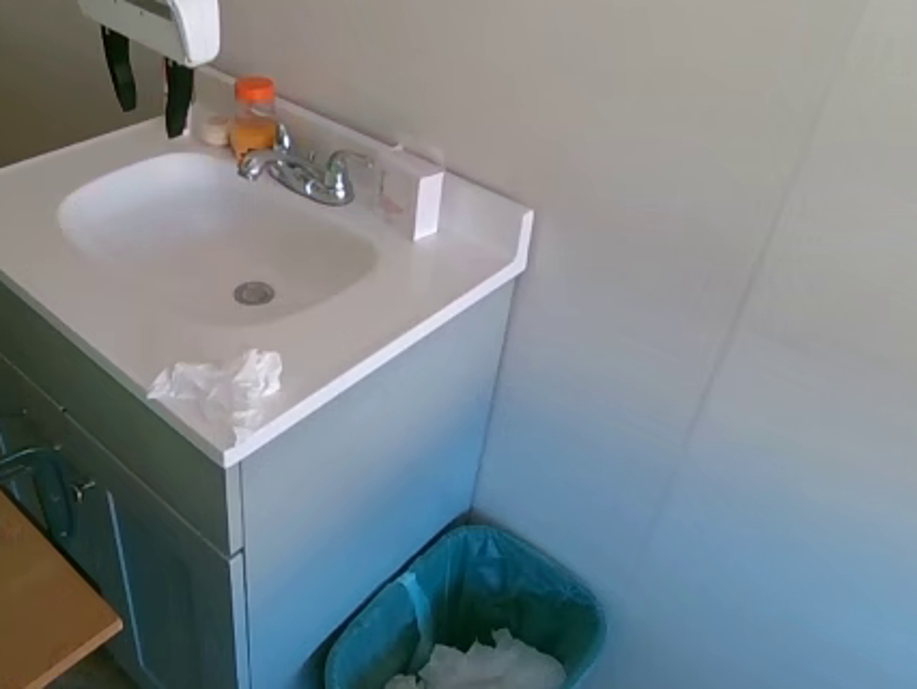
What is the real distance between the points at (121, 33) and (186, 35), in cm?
14.4
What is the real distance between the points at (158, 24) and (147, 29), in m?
0.021
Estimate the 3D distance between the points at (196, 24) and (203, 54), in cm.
3.0
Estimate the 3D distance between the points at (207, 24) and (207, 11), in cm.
1.2
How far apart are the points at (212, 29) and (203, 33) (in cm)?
1.1
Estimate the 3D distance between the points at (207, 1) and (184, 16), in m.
0.030
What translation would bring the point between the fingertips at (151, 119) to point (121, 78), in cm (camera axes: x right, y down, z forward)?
-3.2, -4.4, -0.6
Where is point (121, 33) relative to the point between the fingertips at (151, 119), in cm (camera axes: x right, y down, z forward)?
-2.5, -8.6, -3.2
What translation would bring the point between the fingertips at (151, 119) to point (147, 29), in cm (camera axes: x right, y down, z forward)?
1.7, -7.0, -9.6
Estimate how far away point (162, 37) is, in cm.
83.4
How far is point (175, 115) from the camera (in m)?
0.896
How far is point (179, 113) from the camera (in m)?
0.899
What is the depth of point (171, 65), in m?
0.856
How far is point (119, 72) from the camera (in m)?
0.930
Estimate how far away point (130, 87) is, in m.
0.950
